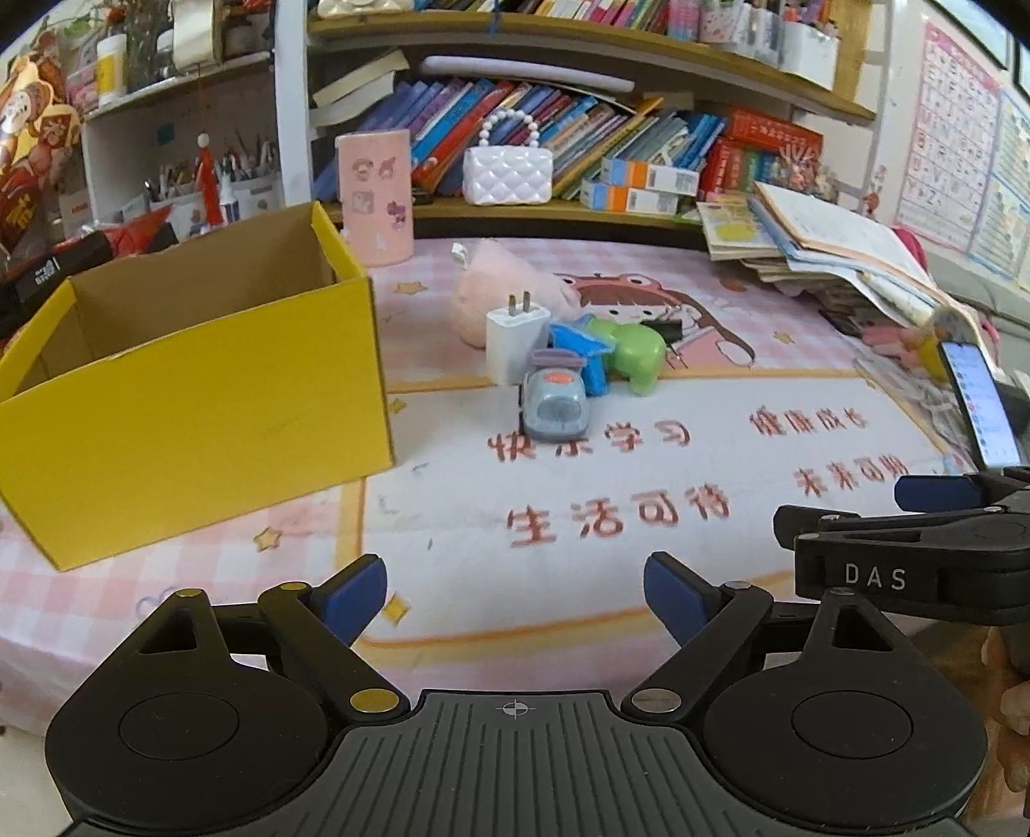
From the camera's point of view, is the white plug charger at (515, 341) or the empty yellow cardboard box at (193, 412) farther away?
My answer is the white plug charger.

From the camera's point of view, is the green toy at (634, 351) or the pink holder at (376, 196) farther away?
My answer is the pink holder.

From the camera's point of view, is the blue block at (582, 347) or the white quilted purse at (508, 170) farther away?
My answer is the white quilted purse.

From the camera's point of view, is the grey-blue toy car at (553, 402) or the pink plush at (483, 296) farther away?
My answer is the pink plush.

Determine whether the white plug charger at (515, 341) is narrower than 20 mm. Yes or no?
No

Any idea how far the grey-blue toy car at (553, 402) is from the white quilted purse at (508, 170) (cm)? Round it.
It comes to 46 cm.

